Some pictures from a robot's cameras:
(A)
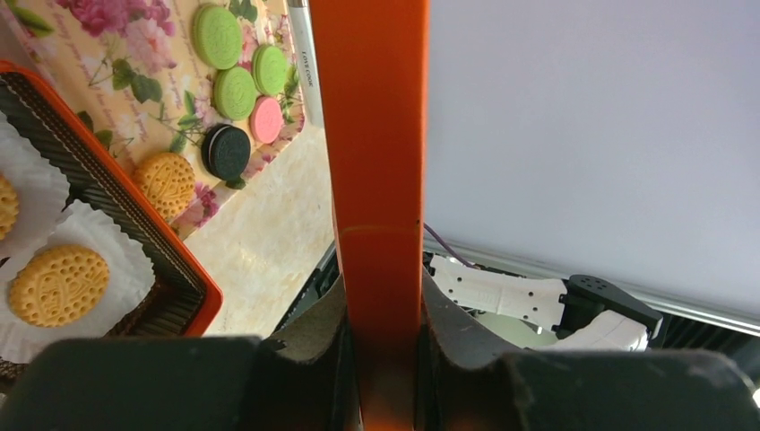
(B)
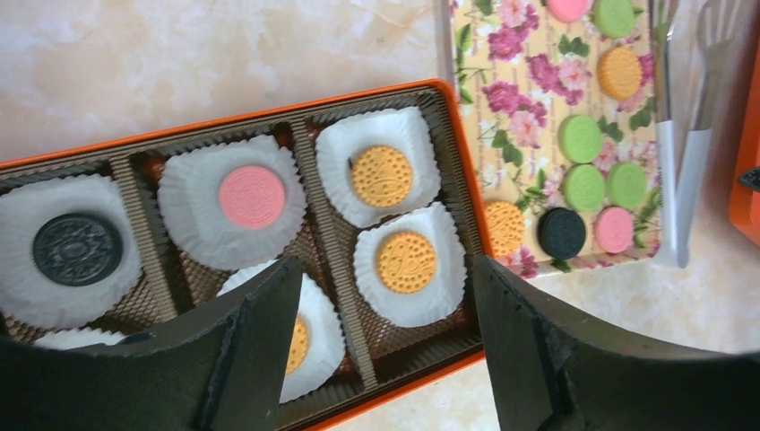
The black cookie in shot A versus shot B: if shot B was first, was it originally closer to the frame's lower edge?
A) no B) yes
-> B
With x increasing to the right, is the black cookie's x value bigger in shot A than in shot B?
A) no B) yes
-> B
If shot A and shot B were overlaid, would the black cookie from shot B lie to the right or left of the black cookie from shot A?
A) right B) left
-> B
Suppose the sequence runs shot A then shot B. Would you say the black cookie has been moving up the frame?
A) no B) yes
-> A
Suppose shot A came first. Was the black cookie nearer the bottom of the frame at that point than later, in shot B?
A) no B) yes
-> A
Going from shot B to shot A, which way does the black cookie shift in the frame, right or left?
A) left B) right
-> B
